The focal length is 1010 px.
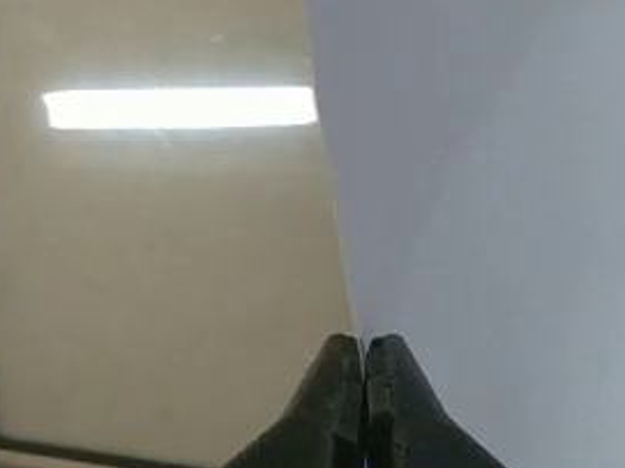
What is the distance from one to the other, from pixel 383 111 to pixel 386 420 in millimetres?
191

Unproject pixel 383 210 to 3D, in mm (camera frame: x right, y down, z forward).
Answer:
(22, -7, 304)

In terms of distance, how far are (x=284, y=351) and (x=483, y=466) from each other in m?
0.25

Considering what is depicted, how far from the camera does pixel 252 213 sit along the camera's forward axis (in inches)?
12.60

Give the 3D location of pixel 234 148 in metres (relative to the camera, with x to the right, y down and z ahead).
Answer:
(-0.023, -0.026, 0.309)

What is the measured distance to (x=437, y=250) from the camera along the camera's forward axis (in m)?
0.31

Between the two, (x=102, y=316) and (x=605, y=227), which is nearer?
(x=605, y=227)

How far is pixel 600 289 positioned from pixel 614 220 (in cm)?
2.4

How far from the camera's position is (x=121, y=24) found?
29.6cm

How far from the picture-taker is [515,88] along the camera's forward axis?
0.28 meters

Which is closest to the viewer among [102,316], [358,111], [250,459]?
[250,459]

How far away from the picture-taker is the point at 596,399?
0.32m

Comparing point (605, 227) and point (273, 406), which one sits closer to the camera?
point (605, 227)

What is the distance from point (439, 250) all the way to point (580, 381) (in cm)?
6.5

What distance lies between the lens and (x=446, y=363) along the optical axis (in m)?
0.32

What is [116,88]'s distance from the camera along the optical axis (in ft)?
1.00

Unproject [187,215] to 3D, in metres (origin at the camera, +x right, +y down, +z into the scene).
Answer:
(-0.039, -0.006, 0.325)

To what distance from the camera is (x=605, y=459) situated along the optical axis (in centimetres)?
33.2

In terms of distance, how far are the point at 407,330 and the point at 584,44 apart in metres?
0.11

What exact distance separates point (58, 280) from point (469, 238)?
0.14 metres

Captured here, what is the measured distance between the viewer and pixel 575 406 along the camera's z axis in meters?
0.32

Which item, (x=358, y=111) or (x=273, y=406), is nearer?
(x=358, y=111)

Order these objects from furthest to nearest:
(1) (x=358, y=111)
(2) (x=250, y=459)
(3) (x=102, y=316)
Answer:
(3) (x=102, y=316) > (1) (x=358, y=111) > (2) (x=250, y=459)
